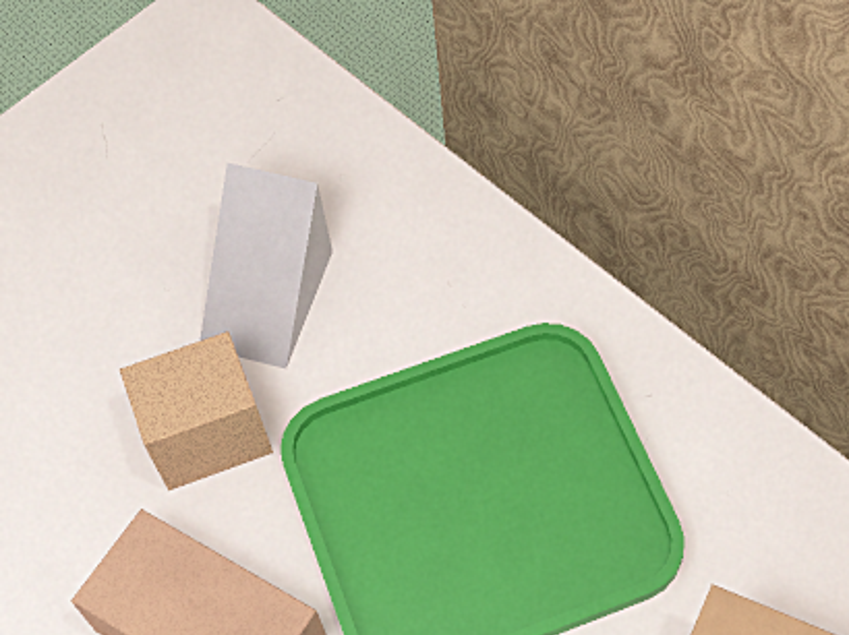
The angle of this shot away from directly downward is 30°.
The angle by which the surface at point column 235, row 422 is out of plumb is 1°.
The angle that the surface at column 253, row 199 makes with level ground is 41°.
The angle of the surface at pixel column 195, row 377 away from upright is 90°.
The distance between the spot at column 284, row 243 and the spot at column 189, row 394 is 111mm.
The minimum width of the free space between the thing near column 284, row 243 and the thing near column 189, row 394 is 14mm.
